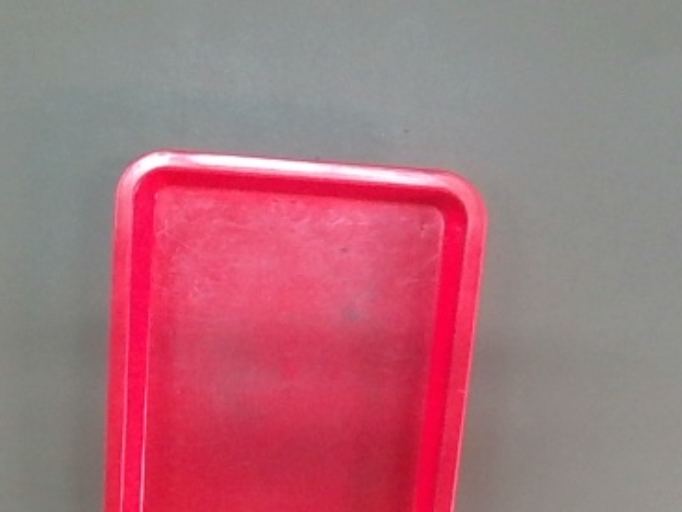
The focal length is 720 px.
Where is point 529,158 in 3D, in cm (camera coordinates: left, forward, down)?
(-13.8, 55.1, -7.0)

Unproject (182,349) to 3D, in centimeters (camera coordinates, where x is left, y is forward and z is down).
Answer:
(12.2, 54.1, 7.2)

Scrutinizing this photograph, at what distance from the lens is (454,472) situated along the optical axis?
21.04 inches

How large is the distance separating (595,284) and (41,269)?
1.385ft

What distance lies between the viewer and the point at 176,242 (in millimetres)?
536

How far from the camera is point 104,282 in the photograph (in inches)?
21.14

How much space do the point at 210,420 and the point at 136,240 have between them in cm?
15.0

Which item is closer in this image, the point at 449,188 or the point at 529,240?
the point at 449,188

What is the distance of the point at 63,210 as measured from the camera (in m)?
0.532

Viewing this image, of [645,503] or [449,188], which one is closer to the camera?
[449,188]

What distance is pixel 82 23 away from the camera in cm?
52.6

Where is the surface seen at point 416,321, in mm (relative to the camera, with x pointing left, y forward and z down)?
(-56, 551, 51)

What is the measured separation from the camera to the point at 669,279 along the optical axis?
56.3cm

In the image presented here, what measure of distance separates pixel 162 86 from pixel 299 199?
130 mm

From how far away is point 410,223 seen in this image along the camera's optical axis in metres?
0.546

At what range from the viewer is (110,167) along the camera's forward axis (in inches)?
20.97

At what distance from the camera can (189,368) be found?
0.542 meters

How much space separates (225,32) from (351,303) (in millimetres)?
218

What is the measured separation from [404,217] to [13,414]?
341mm

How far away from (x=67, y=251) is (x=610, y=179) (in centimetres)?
41.1
